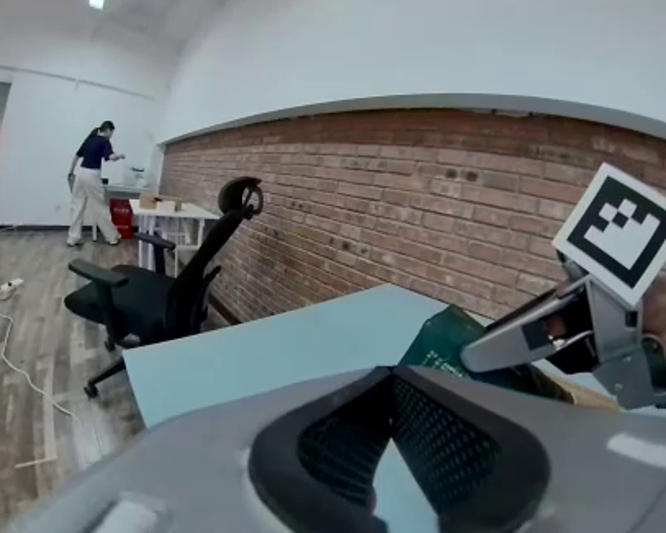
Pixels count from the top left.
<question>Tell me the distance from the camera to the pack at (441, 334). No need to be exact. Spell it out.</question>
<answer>Nineteen centimetres.</answer>
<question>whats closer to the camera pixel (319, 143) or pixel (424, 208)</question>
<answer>Pixel (424, 208).</answer>
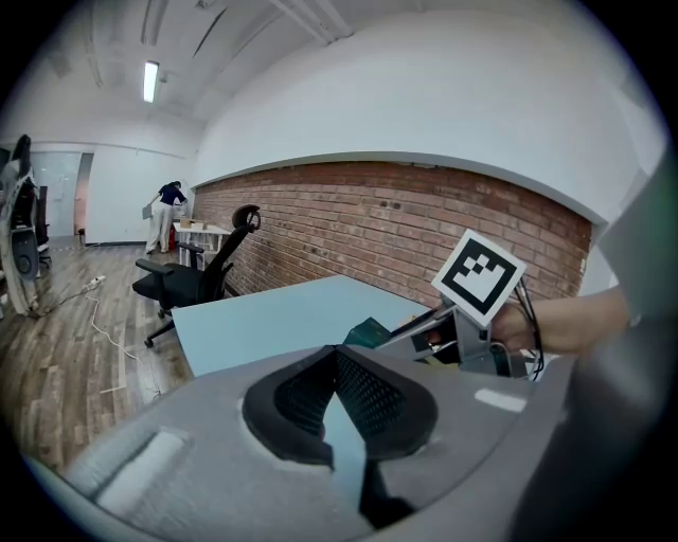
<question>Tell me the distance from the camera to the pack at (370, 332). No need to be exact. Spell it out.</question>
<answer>Twenty-one centimetres.</answer>
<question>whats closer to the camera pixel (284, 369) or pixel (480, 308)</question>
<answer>Pixel (284, 369).</answer>
